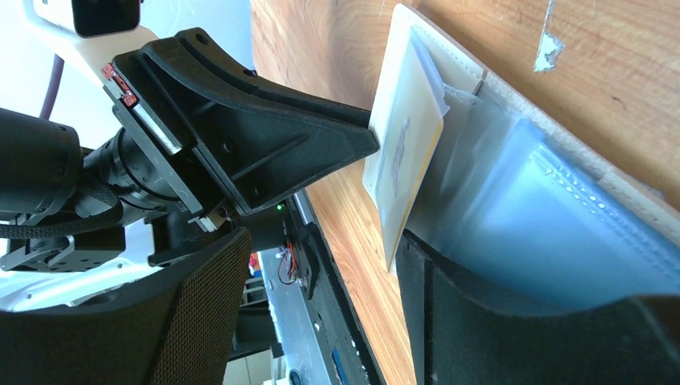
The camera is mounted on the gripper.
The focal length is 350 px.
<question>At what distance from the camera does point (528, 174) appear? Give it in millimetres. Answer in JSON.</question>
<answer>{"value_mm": 93}</answer>
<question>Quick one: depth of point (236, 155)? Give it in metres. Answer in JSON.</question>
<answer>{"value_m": 0.186}</answer>
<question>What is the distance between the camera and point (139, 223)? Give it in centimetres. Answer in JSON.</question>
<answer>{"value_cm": 36.2}</answer>
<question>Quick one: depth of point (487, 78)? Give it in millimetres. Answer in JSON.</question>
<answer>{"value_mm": 104}</answer>
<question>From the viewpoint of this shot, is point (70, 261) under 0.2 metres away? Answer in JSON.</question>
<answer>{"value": false}</answer>
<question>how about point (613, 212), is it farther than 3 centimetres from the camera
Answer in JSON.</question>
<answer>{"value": true}</answer>
